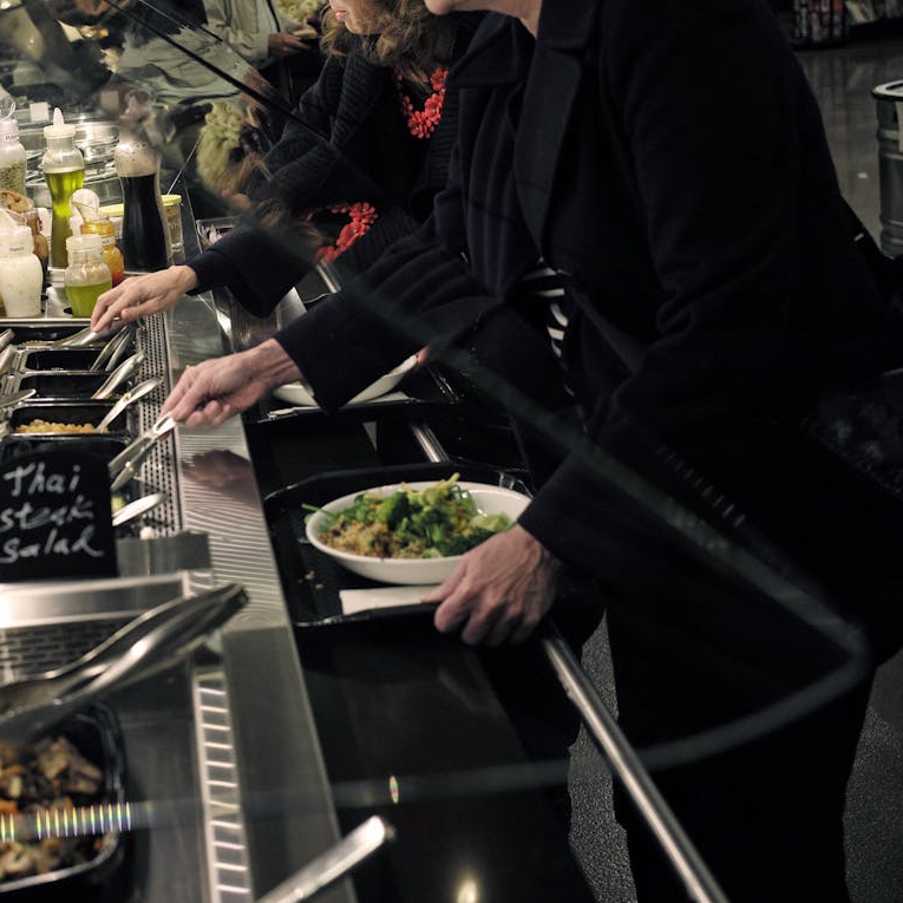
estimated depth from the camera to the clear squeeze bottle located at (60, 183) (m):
3.14
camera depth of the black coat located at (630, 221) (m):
1.80
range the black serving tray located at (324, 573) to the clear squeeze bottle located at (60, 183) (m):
1.35
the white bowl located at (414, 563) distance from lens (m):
1.85
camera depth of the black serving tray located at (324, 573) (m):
1.93
